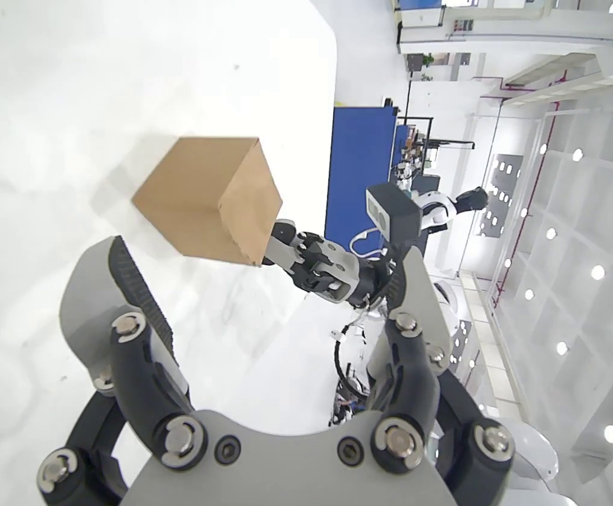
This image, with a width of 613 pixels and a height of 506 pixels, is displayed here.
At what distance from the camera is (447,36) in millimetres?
5109

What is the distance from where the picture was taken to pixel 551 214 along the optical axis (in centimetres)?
555.4

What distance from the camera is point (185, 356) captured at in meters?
0.314

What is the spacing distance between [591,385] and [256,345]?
5925 mm

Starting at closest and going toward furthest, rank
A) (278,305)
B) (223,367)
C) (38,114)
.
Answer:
(38,114)
(223,367)
(278,305)

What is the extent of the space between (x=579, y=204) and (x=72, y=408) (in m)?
6.891

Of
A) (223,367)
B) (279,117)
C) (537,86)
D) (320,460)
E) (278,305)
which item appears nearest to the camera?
(320,460)

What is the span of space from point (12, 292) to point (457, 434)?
0.721 ft

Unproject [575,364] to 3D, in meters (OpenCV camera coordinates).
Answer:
(4.248, 1.755, 4.523)

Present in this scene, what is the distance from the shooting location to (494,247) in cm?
660.5

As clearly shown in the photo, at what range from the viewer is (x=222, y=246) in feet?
0.772

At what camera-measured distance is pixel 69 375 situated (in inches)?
7.37

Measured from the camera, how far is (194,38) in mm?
245

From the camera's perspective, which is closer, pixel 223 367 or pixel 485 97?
pixel 223 367

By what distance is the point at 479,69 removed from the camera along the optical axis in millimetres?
5997

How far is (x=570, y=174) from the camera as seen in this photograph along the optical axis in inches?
206.78

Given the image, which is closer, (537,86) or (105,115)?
(105,115)

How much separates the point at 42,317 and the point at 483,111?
7.831 metres

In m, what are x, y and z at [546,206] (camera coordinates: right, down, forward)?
(4.794, -0.936, 5.817)

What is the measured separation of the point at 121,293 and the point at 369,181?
3.699ft

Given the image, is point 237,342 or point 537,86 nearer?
point 237,342

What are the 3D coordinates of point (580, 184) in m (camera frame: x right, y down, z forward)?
(4.751, -1.188, 4.974)

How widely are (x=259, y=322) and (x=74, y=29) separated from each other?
16.95 inches
